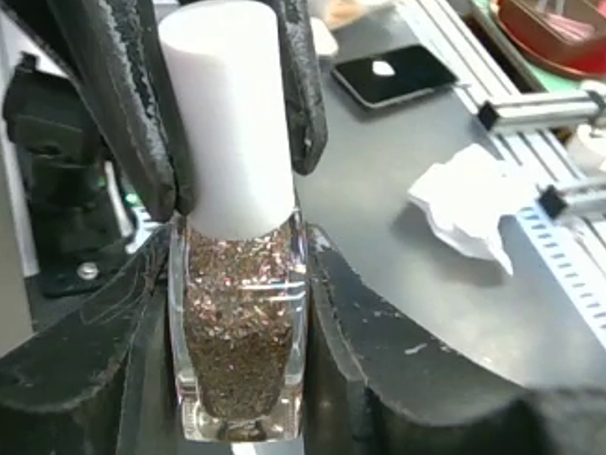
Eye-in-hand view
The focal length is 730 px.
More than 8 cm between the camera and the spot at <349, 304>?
yes
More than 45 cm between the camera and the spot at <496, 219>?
yes
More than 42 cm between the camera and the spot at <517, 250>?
yes
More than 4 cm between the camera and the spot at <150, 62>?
yes
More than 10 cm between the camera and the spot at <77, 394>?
no
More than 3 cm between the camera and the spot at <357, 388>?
yes
